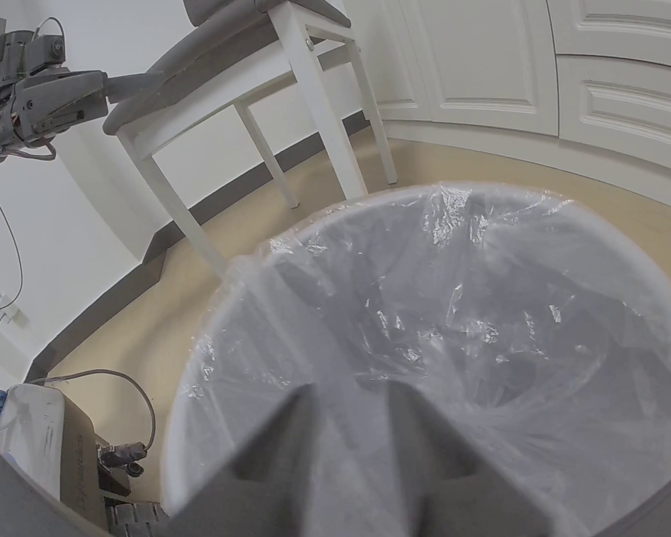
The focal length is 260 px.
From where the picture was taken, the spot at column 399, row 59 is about 64.0 cm away.
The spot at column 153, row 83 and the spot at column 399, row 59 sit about 75.0 cm from each other.
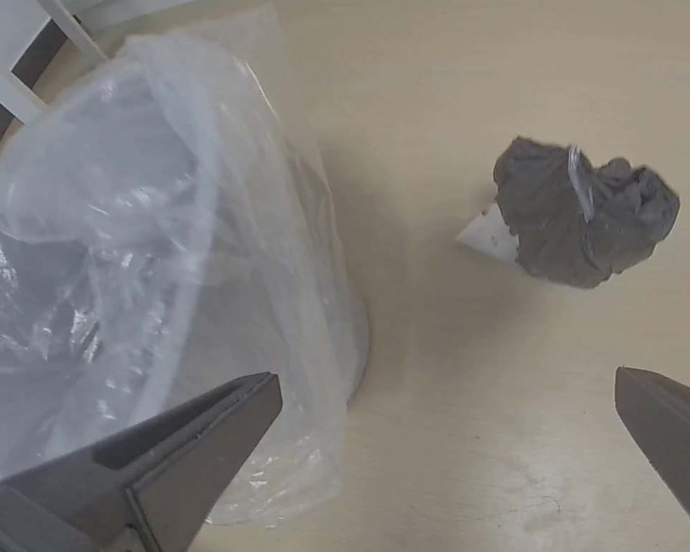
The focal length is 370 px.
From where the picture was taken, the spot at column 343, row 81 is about 45.2 cm away.
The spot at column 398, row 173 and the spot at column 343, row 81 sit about 17.7 cm from each other.
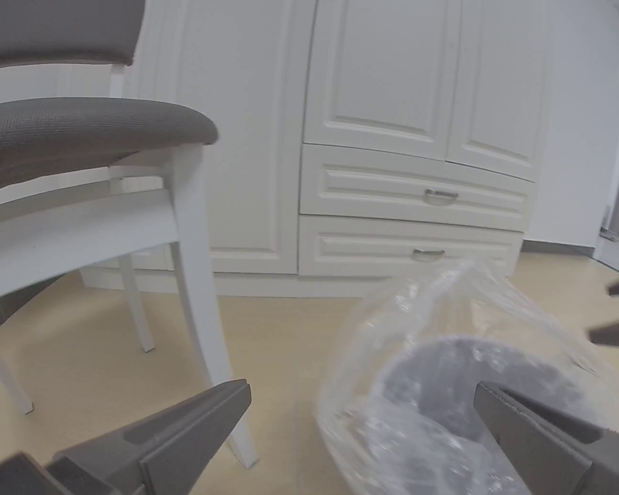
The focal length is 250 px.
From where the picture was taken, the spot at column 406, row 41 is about 51.3 cm away.
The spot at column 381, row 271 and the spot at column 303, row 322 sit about 28.3 cm from each other.
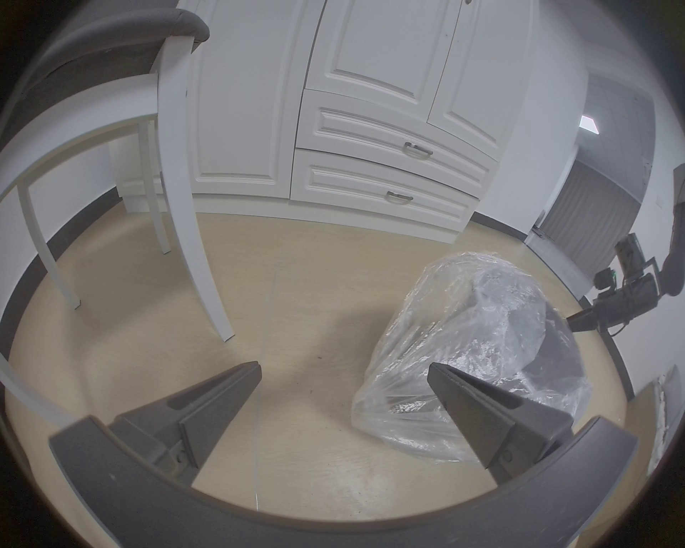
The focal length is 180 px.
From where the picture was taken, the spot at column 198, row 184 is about 51.9 cm away.
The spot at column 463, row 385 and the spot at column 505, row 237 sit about 206.5 cm from each other.
